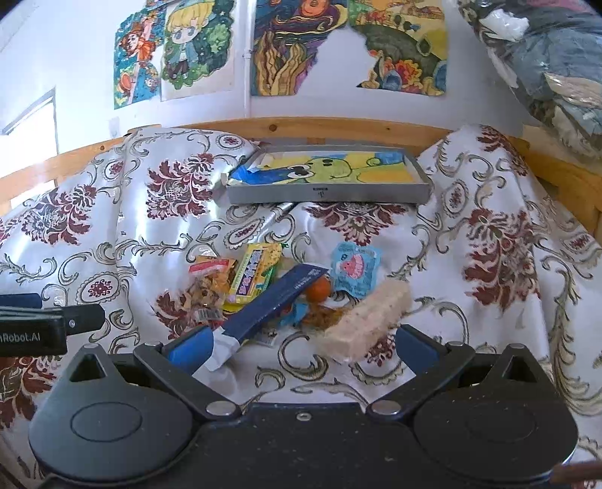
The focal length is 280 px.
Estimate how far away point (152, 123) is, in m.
0.76
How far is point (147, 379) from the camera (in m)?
0.07
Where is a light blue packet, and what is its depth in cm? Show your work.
Position in the image: (356, 263)
Edge pixels: (332, 266), (376, 274)
Apparent size = sqrt((376 - 332)**2 + (274 - 266)**2) = 45 px
Real size ~ 6.1 cm
Distance = focal length * real size / apparent size = 280 * 6.1 / 45 = 38.0 cm
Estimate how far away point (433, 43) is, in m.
0.52
